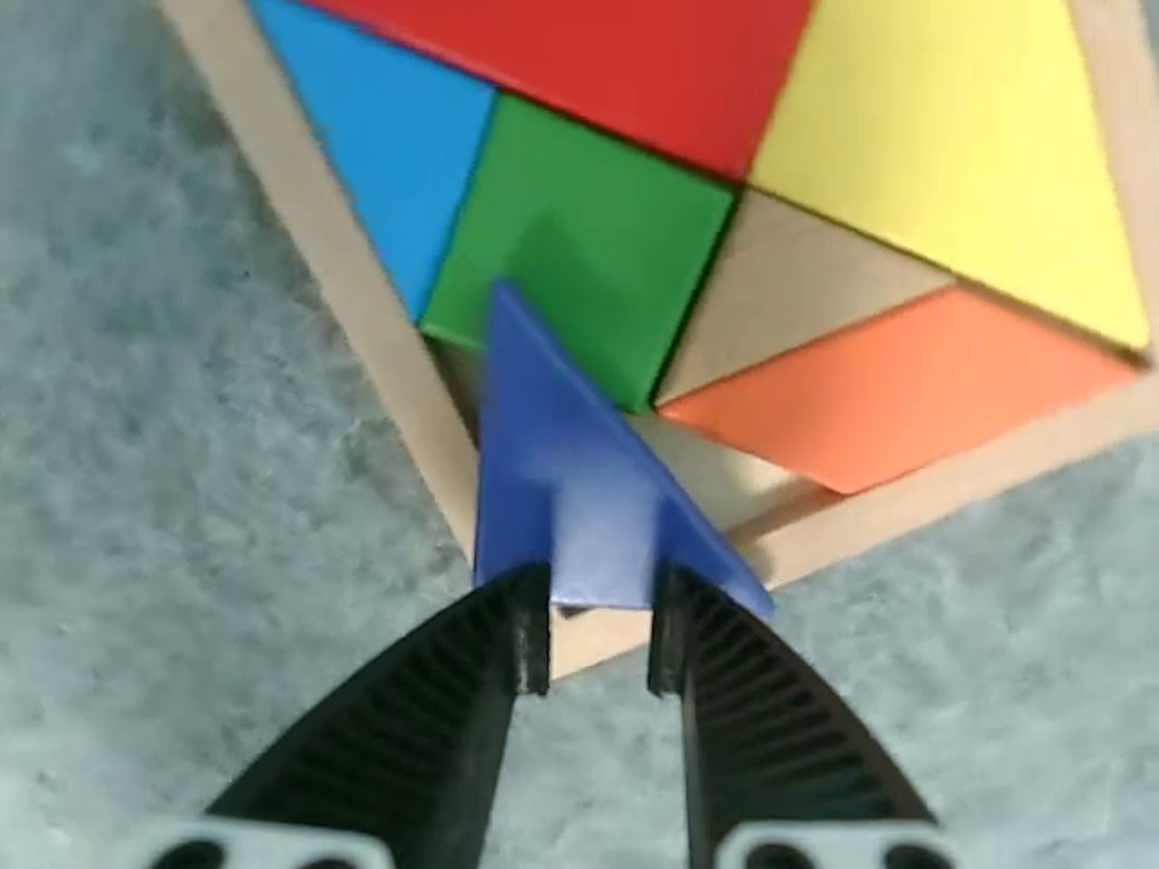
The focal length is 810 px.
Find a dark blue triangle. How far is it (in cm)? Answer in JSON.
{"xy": [571, 491], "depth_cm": 12.4}
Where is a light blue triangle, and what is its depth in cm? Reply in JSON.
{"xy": [383, 127], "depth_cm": 11.3}
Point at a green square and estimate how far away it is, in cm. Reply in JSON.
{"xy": [580, 238], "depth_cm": 11.7}
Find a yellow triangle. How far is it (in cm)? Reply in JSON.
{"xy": [960, 147], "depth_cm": 11.8}
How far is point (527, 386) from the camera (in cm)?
11.8
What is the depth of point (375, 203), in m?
0.116
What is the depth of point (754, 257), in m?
0.120
